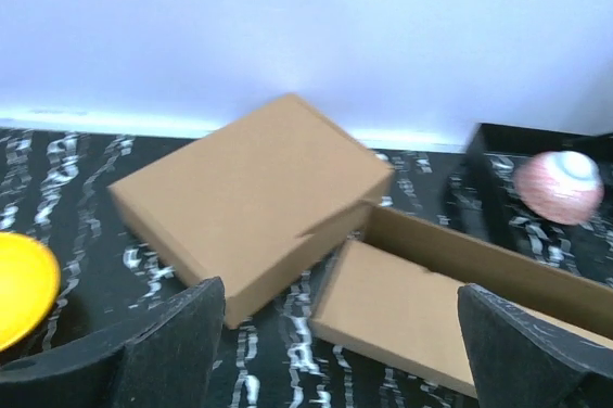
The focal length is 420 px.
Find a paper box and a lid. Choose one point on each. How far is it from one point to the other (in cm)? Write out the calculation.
Paper box: pixel (228, 206), depth ≈ 44.1 cm
Lid: pixel (29, 270), depth ≈ 39.2 cm
Difference in the image plane ≈ 18.5 cm
Depth difference = 44.1 − 39.2 = 4.9 cm
Distance = √(difference in the image plane² + depth difference²) = √(18.5² + 4.9²) = 19.1 cm
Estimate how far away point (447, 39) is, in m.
0.531
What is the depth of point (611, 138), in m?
0.616
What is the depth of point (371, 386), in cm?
42.2
